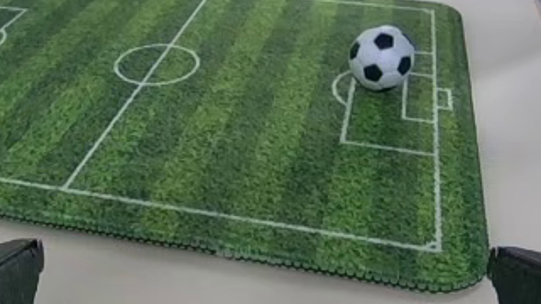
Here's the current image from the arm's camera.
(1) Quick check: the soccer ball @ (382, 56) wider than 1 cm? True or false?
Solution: true
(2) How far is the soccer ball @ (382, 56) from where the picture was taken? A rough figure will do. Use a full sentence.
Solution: In this image, the depth of the soccer ball @ (382, 56) is roughly 24 cm.
